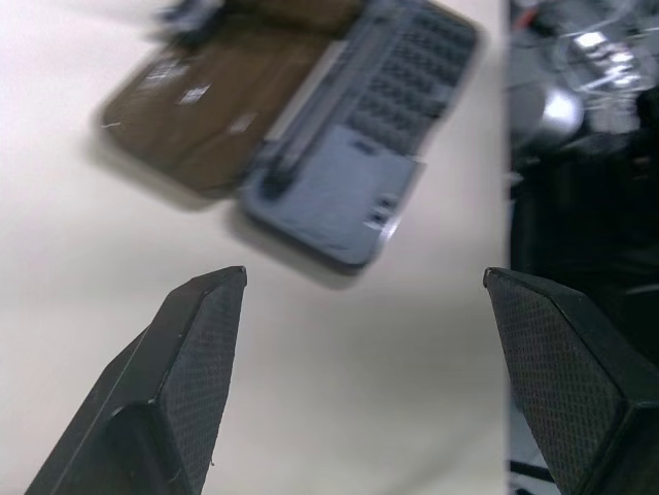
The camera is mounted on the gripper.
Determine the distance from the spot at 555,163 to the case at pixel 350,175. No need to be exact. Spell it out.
Twenty-seven centimetres

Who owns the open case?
Can't tell from the photo.

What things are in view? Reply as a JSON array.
["open hinged case", "white table", "two dark gripper fingers", "blurry metallic items", "black object at the right"]

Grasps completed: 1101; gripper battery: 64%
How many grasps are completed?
1101 grasps

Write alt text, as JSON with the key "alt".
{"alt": "Blurry view between two dark gripper fingers of an open grey and brown case on a white table."}

